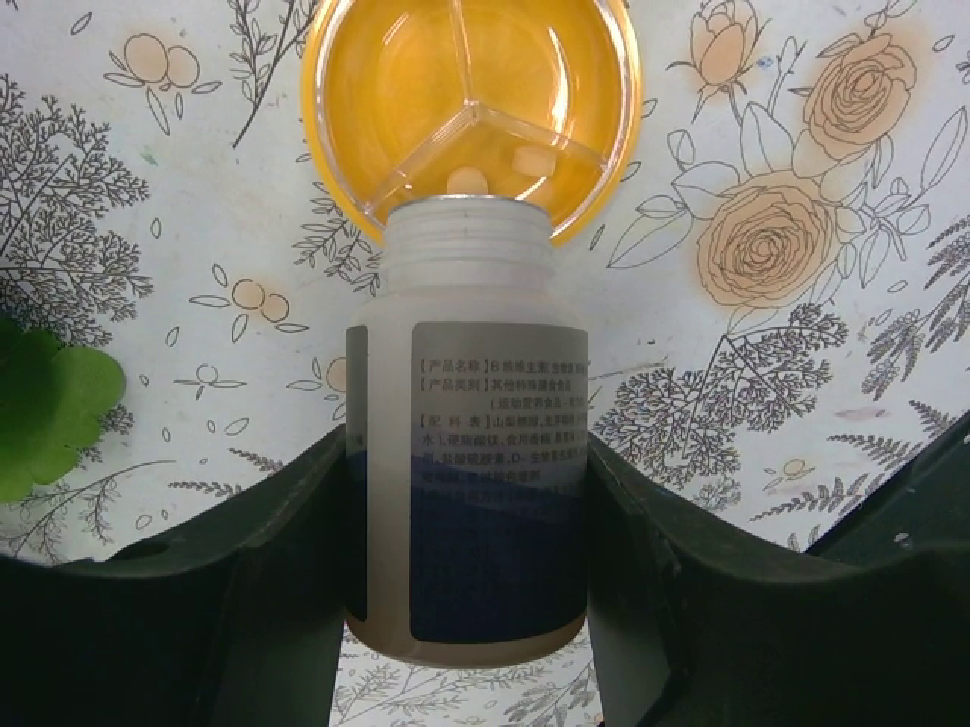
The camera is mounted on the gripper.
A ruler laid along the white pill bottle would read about 8.4 centimetres.
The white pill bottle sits 10.2 centimetres from the camera.
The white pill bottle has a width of 4.6 centimetres.
